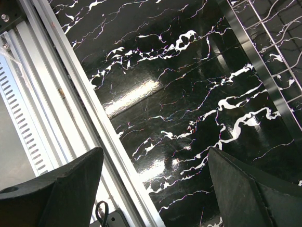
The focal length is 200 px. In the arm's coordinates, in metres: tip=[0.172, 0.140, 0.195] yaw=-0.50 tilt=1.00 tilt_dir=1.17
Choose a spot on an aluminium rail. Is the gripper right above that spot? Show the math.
Aluminium rail: at (57, 103)
Where the gripper would land: (174, 151)
Offset right in the picture ~ -0.217 m
Offset up in the picture ~ 0.090 m
Picture right, in the arm's axes = (cos(yaw), sin(yaw)) = (cos(-0.50), sin(-0.50)) = (0.878, -0.479)
Picture up, in the arm's axes = (-sin(yaw), cos(yaw)) = (0.479, 0.878)
Move = offset right * picture right + offset up * picture up = -0.217 * (0.878, -0.479) + 0.090 * (0.479, 0.878) = (-0.147, 0.183) m
Goal = tip + move = (0.172, 0.140) + (-0.147, 0.183) = (0.025, 0.323) m
Length of the move = sqrt((-0.147)**2 + 0.183**2) = 0.235 m
Lined up (within 0.02 m)? 0.235 >= 0.02, so no
